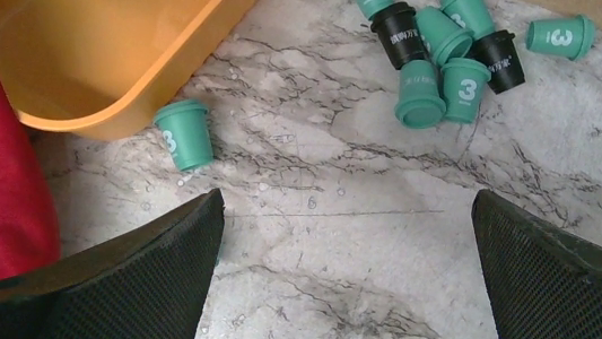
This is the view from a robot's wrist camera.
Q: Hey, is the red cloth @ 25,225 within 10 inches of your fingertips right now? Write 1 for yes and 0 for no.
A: 1
